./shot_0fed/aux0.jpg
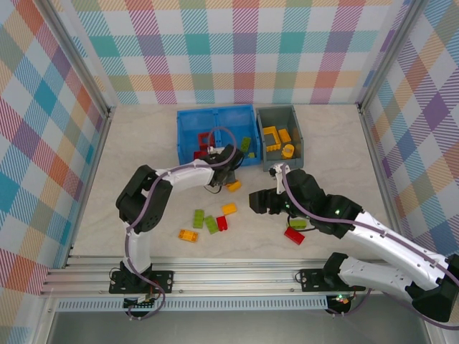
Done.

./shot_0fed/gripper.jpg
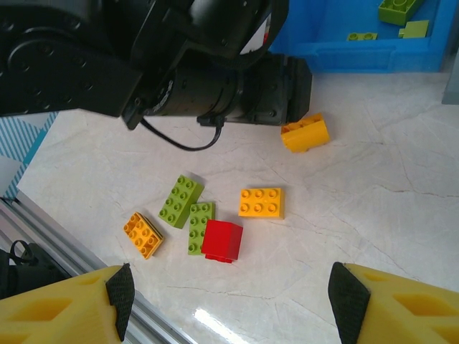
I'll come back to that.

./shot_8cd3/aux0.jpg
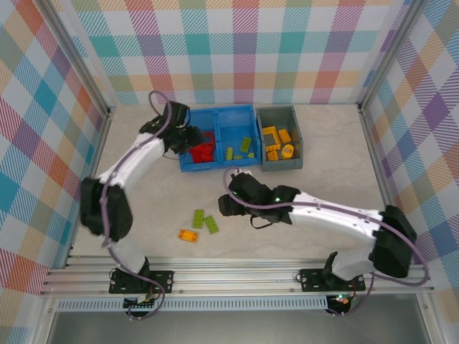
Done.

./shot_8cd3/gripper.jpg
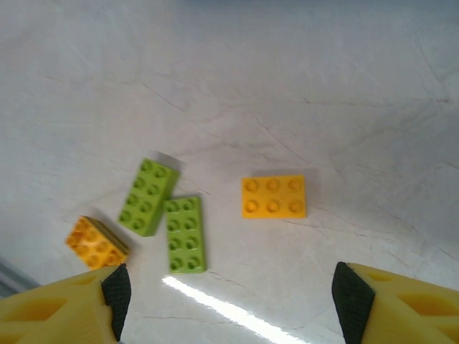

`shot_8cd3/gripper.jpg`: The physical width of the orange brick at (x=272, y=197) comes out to 0.031m.
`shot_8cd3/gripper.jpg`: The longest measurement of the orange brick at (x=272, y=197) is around 0.048m.
